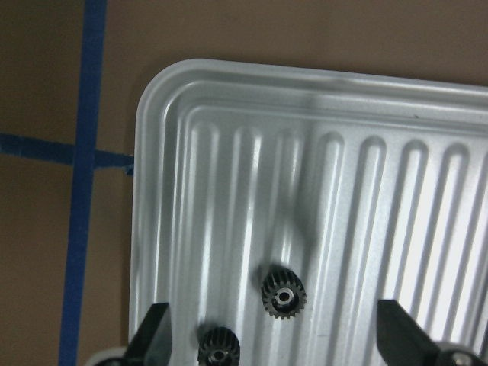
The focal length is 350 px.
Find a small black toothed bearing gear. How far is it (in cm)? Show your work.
Location: (284, 295)
Edge pixels: (275, 270), (290, 315)
Size in pixels = sqrt((290 - 275)^2 + (315 - 270)^2) = 47 px
Actual size: about 2.3 cm
Distance from the camera = focal length * actual size / size in pixels = 350 * 2.3 / 47 = 17.1 cm
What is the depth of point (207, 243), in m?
0.176
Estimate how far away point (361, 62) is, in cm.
16.1
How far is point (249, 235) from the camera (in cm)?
17.5
